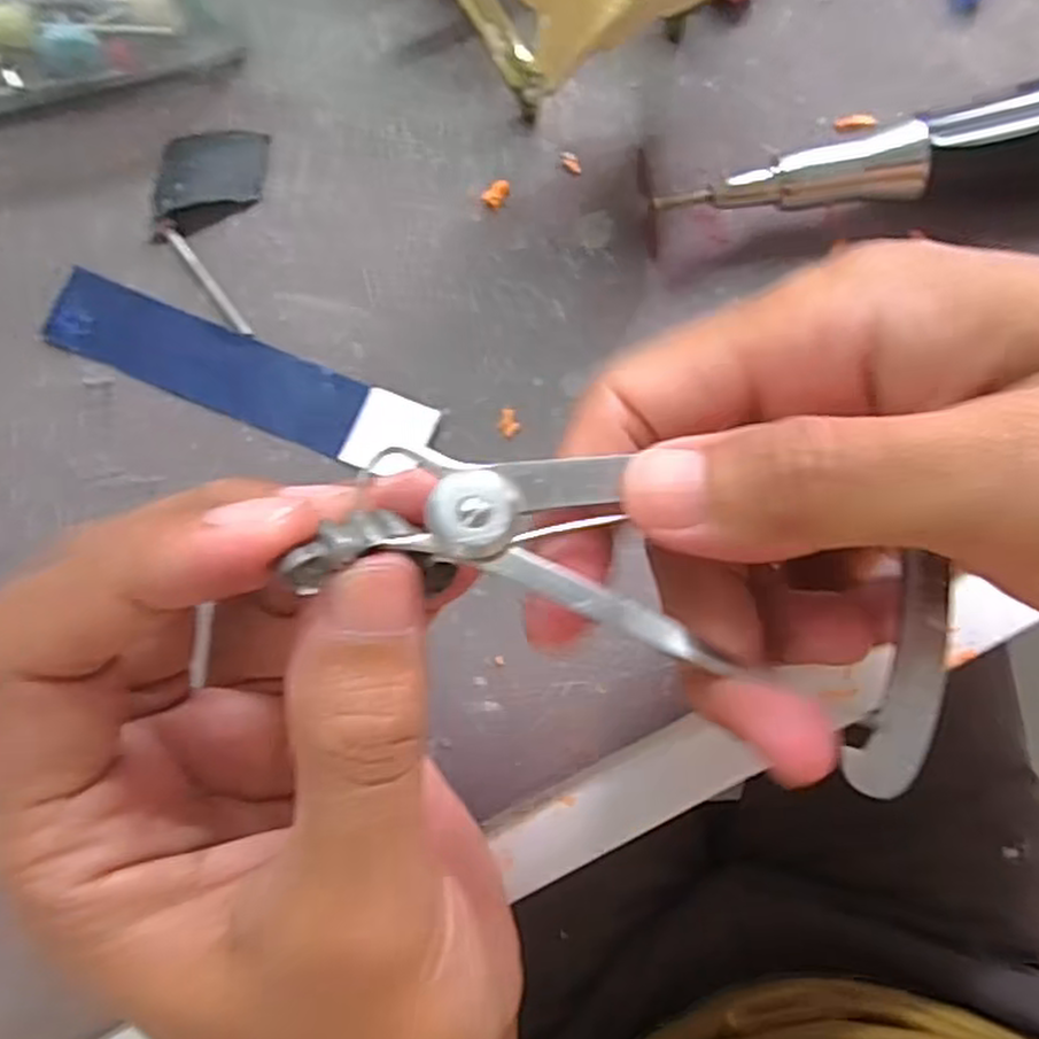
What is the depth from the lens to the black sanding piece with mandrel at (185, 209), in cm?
21.8
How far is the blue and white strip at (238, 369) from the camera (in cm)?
21.2
